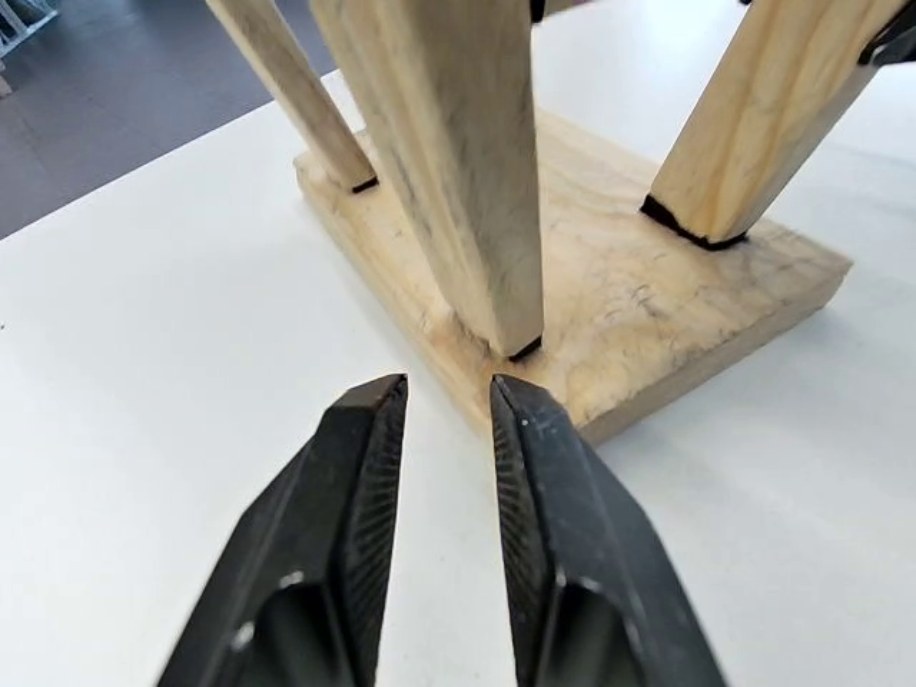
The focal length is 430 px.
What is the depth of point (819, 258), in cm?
15.7
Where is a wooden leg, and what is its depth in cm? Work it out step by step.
Location: (787, 78)
Endpoints: (714, 74), (824, 135)
Span in pixels = sqrt((824 - 714)^2 + (135 - 74)^2) = 126 px
Actual span: about 3.7 cm
Depth = focal length * actual span / span in pixels = 430 * 3.7 / 126 = 12.6 cm
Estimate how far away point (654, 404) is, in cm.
14.9
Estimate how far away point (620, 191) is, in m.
0.193
